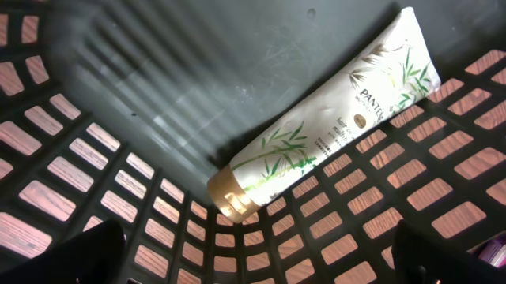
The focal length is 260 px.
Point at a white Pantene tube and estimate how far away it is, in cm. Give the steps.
Pixel: (389, 78)
Opposite edges: (228, 216), (424, 45)
Span in pixels = √((424 - 228)² + (216 - 45)²) = 260 px
Real span ≈ 20.9 cm
Depth = focal length · real span / span in pixels = 260 · 20.9 / 260 = 20.9 cm
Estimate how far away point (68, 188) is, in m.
0.150
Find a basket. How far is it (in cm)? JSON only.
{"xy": [87, 174], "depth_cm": 16.5}
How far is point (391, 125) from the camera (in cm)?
22.7
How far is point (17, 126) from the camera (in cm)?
14.6
